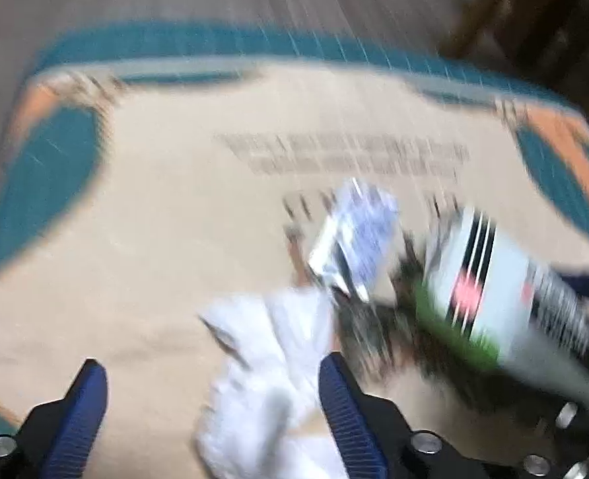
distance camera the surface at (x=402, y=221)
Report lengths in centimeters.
22.0 cm
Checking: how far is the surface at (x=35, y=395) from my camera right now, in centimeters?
13.1 cm
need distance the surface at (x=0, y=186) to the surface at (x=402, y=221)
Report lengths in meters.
0.219 m
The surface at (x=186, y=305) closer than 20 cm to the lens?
yes
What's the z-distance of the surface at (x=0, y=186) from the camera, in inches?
6.8 in
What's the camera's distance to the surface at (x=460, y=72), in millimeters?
306 mm
